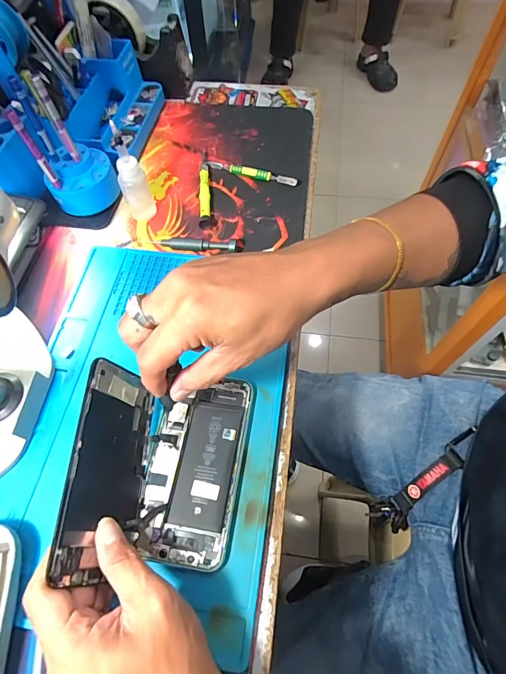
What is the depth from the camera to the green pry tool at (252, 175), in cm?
46.8
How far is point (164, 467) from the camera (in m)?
0.249
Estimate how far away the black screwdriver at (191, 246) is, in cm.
41.9
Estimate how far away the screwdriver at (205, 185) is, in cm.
46.2
